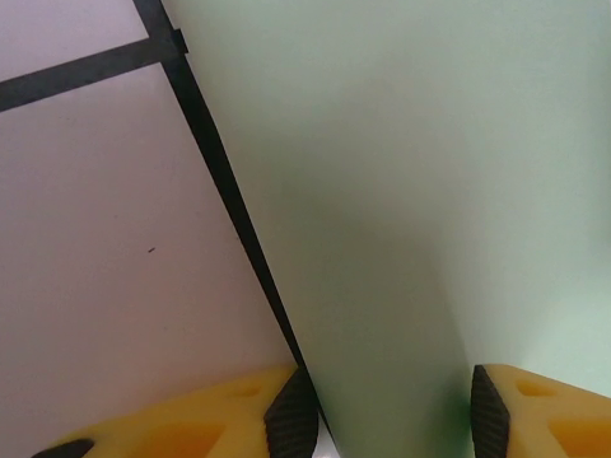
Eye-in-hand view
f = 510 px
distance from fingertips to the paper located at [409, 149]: 4.4 centimeters
